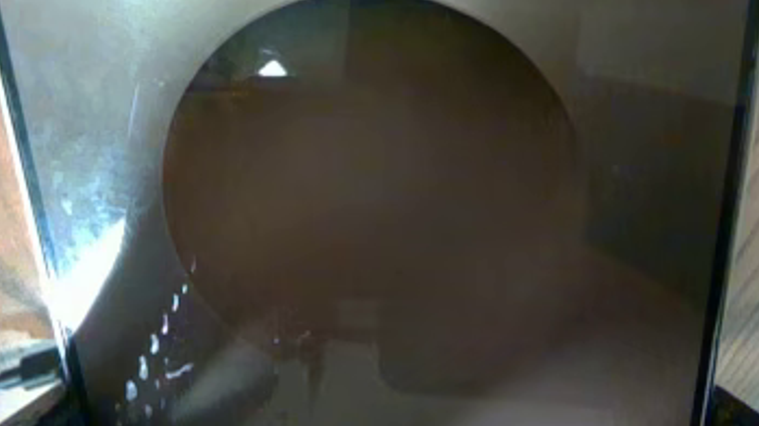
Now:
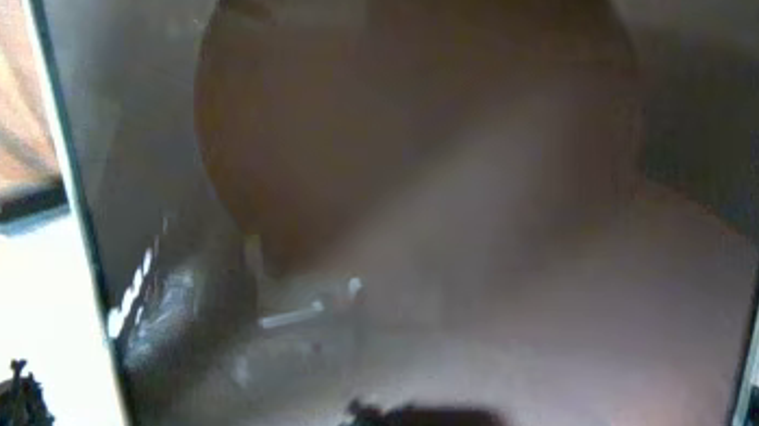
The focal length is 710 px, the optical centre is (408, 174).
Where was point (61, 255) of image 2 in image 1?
hidden
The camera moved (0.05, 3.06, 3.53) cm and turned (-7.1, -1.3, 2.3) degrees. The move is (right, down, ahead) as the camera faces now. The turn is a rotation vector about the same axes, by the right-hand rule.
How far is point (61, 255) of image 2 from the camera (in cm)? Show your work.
Same point in image 1: hidden, so can't triangulate
Estimated depth ≈ 25.9 cm
